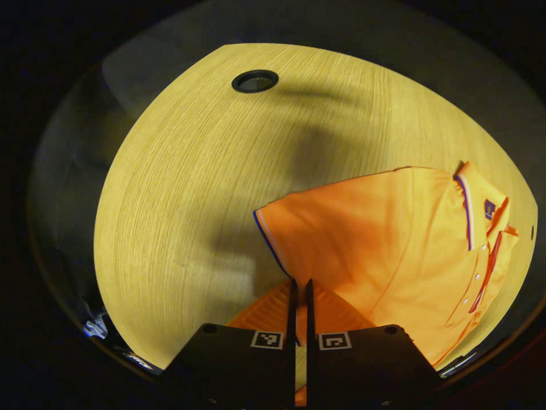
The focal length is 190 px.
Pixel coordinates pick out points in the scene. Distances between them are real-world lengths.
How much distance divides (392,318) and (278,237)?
0.481 ft

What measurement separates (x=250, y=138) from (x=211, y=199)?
6.7 centimetres

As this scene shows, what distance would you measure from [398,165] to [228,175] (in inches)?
6.18

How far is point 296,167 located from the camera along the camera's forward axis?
145 mm

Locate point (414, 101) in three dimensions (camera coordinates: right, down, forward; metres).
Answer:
(0.189, -0.170, 0.155)

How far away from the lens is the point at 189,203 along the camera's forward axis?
5.60 inches

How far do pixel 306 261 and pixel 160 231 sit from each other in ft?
0.431

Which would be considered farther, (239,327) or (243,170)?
(243,170)

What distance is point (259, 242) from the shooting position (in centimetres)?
13.8

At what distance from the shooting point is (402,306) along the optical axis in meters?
0.117

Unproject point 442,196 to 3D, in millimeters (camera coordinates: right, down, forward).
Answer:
(178, -12, 131)

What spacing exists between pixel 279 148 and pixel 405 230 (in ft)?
0.458

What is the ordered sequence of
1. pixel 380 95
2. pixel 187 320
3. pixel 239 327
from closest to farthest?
pixel 239 327 → pixel 187 320 → pixel 380 95

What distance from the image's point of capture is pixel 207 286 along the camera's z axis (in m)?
0.132

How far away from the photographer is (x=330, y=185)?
0.141 meters

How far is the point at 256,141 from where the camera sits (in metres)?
0.147

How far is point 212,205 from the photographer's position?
5.52 inches

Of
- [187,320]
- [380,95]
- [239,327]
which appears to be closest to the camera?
[239,327]

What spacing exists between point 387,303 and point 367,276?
0.044 m

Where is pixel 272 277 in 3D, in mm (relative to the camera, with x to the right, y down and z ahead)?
(-2, 65, 134)

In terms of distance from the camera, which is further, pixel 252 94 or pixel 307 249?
pixel 252 94

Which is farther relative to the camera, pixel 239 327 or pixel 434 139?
pixel 434 139

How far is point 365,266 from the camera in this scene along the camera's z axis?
128 millimetres
